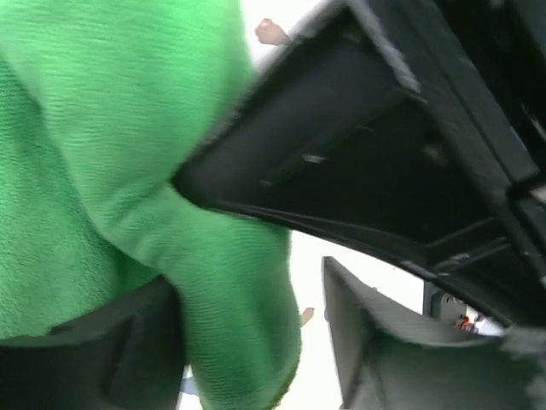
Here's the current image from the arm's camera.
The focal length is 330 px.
**How far does the camera sit from the point at (194, 215)?**
About 10.1 centimeters

**i need the depth for the point at (351, 94)**
About 6.9 centimeters

**How far into the scene is the point at (521, 109), counting from the camera?**
About 5.4 centimeters

